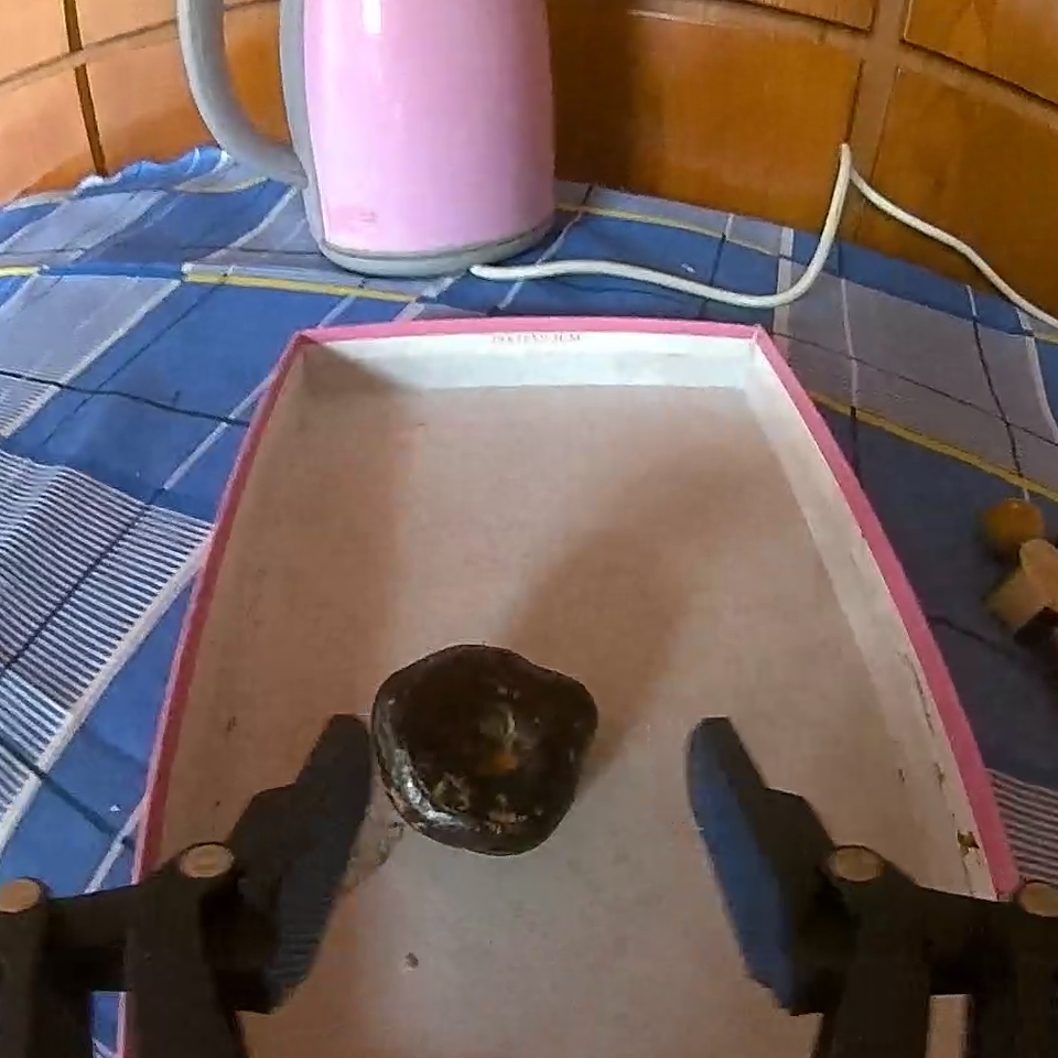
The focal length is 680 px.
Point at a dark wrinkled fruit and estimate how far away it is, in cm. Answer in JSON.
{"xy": [484, 747], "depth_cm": 13.7}
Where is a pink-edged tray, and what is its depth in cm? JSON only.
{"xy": [842, 466], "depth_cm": 19.8}
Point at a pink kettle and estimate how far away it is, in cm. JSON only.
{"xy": [423, 58], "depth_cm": 25.2}
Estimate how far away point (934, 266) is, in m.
0.383
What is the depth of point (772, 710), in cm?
17.1
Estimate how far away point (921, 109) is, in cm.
32.4
